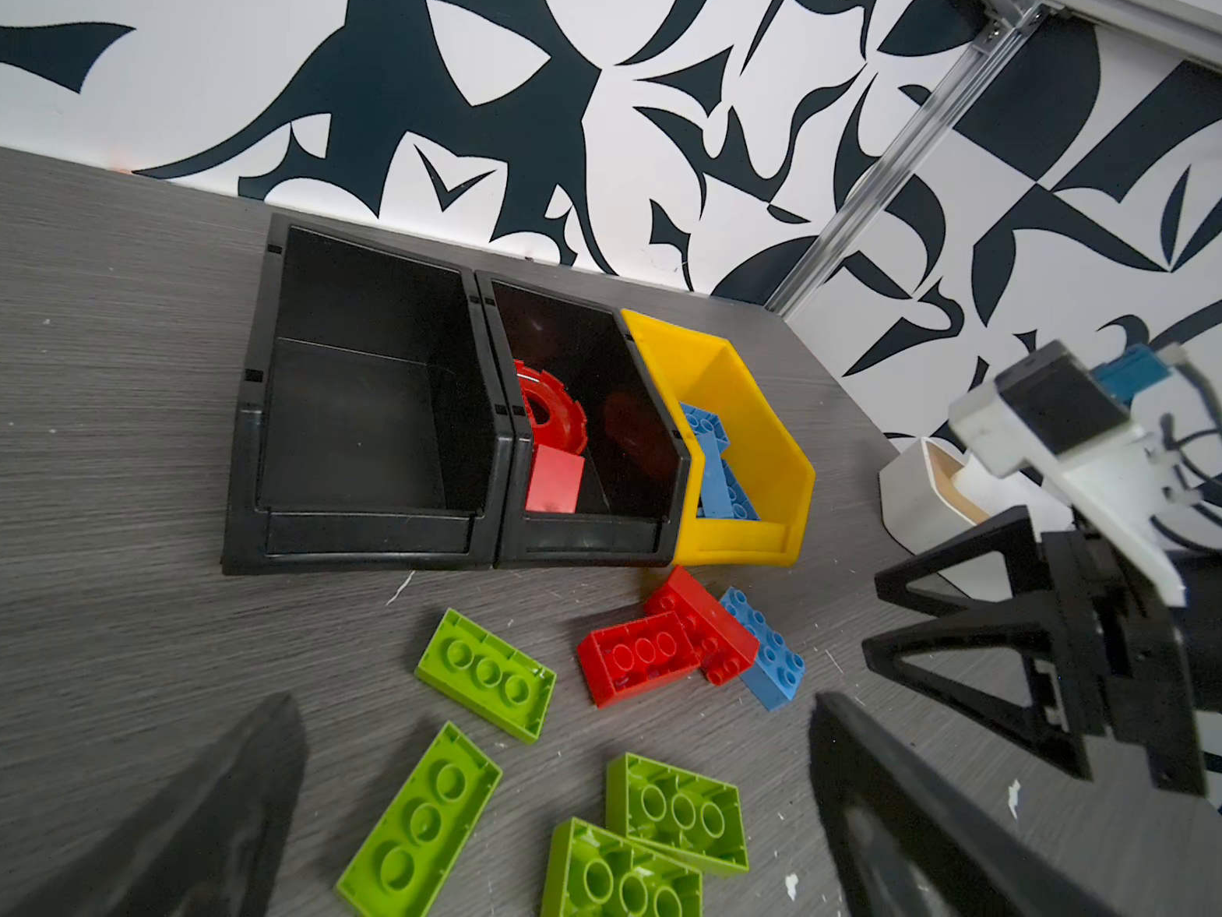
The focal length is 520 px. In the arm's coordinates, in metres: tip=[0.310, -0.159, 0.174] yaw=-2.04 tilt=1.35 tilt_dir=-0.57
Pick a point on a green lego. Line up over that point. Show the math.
Green lego: pixel (399, 869)
Where the gripper would land: (366, 905)
Gap right in the picture ≈ 0.009 m
Gap up in the picture ≈ 0.010 m
Picture right, in the arm's axes = (cos(yaw), sin(yaw)) = (cos(-2.04), sin(-2.04)) = (-0.452, -0.892)
Picture up, in the arm's axes = (-sin(yaw), cos(yaw)) = (0.892, -0.452)
Move = gap right * picture right + gap up * picture up = 0.009 * (-0.452, -0.892) + 0.010 * (0.892, -0.452) = (0.005, -0.013) m
Goal = tip + move = (0.310, -0.159) + (0.005, -0.013) = (0.315, -0.172) m
Length of the move = sqrt(0.005^2 + (-0.013)^2) = 0.014 m
Lined up to begin with (within 0.02 m)? 0.014 < 0.02, so yes
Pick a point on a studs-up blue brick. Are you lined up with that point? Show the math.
Studs-up blue brick: pixel (777, 671)
Where the gripper would land: (366, 905)
Gap right in the picture ≈ 0.226 m
Gap up in the picture ≈ 0.118 m
Picture right, in the arm's axes = (cos(yaw), sin(yaw)) = (cos(-2.04), sin(-2.04)) = (-0.452, -0.892)
Picture up, in the arm's axes = (-sin(yaw), cos(yaw)) = (0.892, -0.452)
Move = gap right * picture right + gap up * picture up = 0.226 * (-0.452, -0.892) + 0.118 * (0.892, -0.452) = (0.003, -0.255) m
Goal = tip + move = (0.310, -0.159) + (0.003, -0.255) = (0.313, -0.414) m
Length of the move = sqrt(0.003^2 + (-0.255)^2) = 0.255 m
Lined up (within 0.02 m)? 0.255 >= 0.02, so no
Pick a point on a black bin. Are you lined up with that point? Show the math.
Black bin: pixel (372, 415)
Where the gripper would land: (366, 905)
Gap right in the picture ≈ -0.054 m
Gap up in the picture ≈ 0.225 m
Picture right, in the arm's axes = (cos(yaw), sin(yaw)) = (cos(-2.04), sin(-2.04)) = (-0.452, -0.892)
Picture up, in the arm's axes = (-sin(yaw), cos(yaw)) = (0.892, -0.452)
Move = gap right * picture right + gap up * picture up = -0.054 * (-0.452, -0.892) + 0.225 * (0.892, -0.452) = (0.225, -0.054) m
Goal = tip + move = (0.310, -0.159) + (0.225, -0.054) = (0.535, -0.213) m
Length of the move = sqrt(0.225^2 + (-0.054)^2) = 0.231 m
Lined up (within 0.02 m)? 0.231 >= 0.02, so no
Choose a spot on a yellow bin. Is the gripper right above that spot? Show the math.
Yellow bin: pixel (699, 373)
Where the gripper would land: (366, 905)
Gap right in the picture ≈ 0.192 m
Gap up in the picture ≈ 0.340 m
Picture right, in the arm's axes = (cos(yaw), sin(yaw)) = (cos(-2.04), sin(-2.04)) = (-0.452, -0.892)
Picture up, in the arm's axes = (-sin(yaw), cos(yaw)) = (0.892, -0.452)
Move = gap right * picture right + gap up * picture up = 0.192 * (-0.452, -0.892) + 0.340 * (0.892, -0.452) = (0.216, -0.325) m
Goal = tip + move = (0.310, -0.159) + (0.216, -0.325) = (0.526, -0.484) m
Length of the move = sqrt(0.216^2 + (-0.325)^2) = 0.390 m
Lined up (within 0.02 m)? 0.390 >= 0.02, so no
